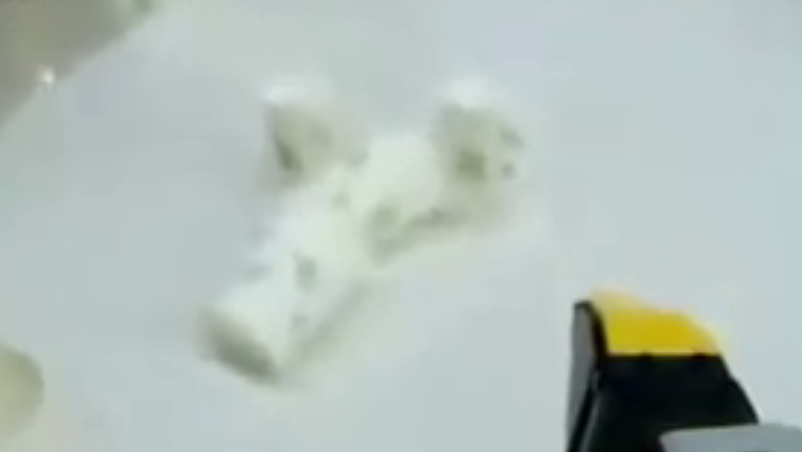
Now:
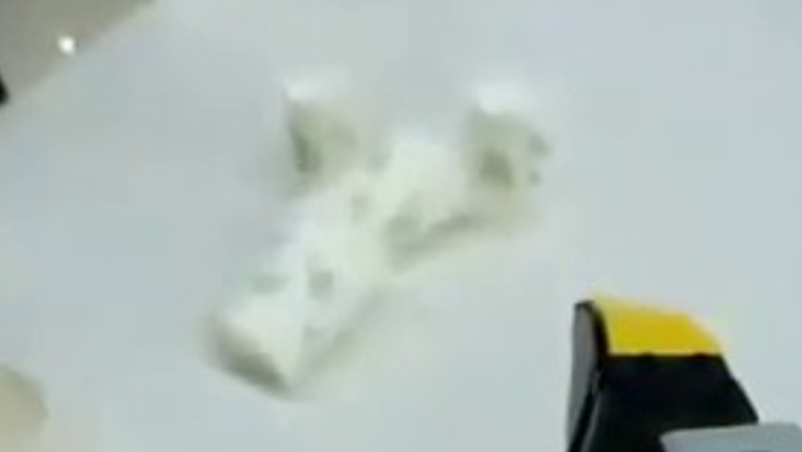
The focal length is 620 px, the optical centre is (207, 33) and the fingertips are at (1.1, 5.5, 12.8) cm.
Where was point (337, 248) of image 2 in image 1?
[319, 242]
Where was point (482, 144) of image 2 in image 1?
[458, 141]
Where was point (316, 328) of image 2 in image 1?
[303, 315]
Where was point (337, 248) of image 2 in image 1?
[319, 242]
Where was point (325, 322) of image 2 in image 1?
[311, 310]
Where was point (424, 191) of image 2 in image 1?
[402, 187]
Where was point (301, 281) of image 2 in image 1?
[288, 270]
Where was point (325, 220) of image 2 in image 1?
[307, 215]
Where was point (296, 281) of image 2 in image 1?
[282, 270]
